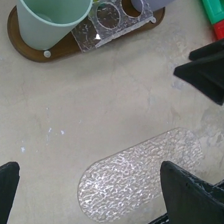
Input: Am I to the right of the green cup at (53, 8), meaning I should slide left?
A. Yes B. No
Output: A. Yes
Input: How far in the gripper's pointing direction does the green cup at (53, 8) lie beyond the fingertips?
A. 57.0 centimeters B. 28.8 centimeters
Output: B. 28.8 centimeters
